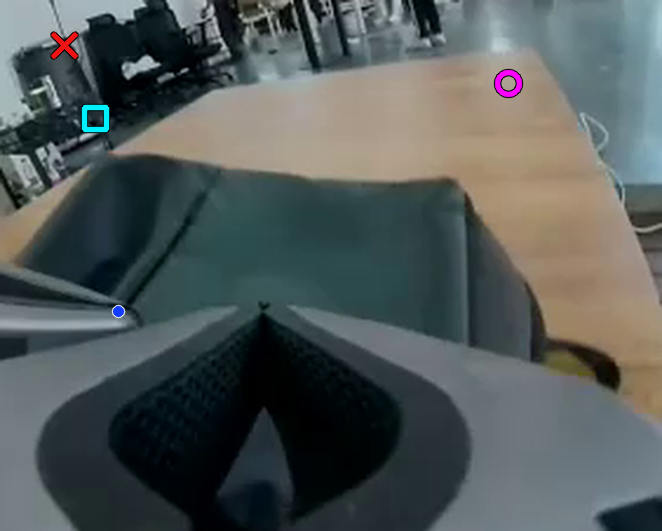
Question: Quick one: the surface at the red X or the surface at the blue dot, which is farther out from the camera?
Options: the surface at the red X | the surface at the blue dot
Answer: the surface at the red X

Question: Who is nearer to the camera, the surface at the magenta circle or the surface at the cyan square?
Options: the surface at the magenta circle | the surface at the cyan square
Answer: the surface at the magenta circle

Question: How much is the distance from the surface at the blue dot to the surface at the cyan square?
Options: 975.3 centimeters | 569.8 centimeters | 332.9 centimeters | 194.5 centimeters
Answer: 194.5 centimeters

